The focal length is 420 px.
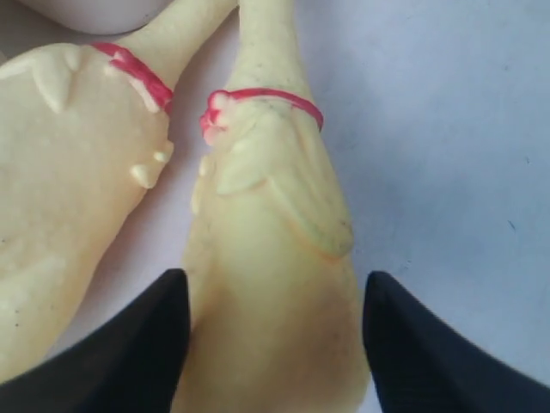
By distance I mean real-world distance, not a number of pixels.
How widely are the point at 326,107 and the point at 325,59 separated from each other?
0.108 ft

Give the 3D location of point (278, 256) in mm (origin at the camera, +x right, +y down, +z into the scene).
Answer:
(1, 19, 115)

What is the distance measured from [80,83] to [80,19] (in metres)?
0.092

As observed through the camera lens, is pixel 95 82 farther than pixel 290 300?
Yes

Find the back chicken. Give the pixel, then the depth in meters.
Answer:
[70,173], 0.165 meters

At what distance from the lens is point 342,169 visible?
22.8 cm

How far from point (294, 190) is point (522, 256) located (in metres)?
0.146

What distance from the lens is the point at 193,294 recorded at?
120 millimetres

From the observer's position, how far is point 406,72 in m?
0.251

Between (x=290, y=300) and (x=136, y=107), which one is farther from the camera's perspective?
(x=136, y=107)

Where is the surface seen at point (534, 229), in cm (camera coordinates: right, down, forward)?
(13.2, 2.1, 21.6)

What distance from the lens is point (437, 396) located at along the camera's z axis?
0.232 feet

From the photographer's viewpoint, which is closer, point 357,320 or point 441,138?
point 357,320

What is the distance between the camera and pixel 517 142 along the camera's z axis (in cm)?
23.4

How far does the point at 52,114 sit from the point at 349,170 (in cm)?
14.2

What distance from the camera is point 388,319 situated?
96 millimetres

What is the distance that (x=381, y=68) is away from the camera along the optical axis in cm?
25.2

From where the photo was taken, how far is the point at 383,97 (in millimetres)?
245
